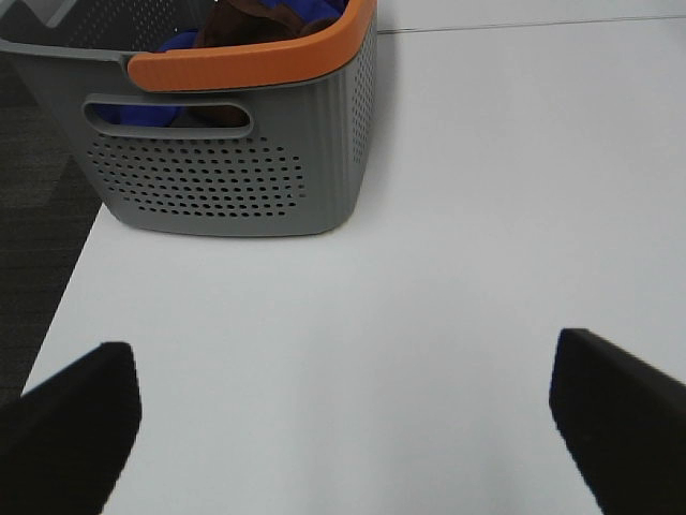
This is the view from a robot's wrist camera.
The camera sees the spot at pixel (49, 143) at a depth of sixty-eight inches.
The spot at pixel (521, 422) appears at a camera distance of fourteen inches.
The camera depth at the spot at pixel (152, 361) is sixteen inches.
Checking the spot at pixel (176, 266) against the spot at pixel (437, 128), the farther from the camera turns out to be the spot at pixel (437, 128).
The vector from the spot at pixel (521, 422) to the spot at pixel (152, 361) has a length of eleven inches.
The distance from the camera to the spot at pixel (227, 387) is fifteen inches.
As the crow flies, the spot at pixel (652, 280) to the spot at pixel (227, 387) is thirteen inches.
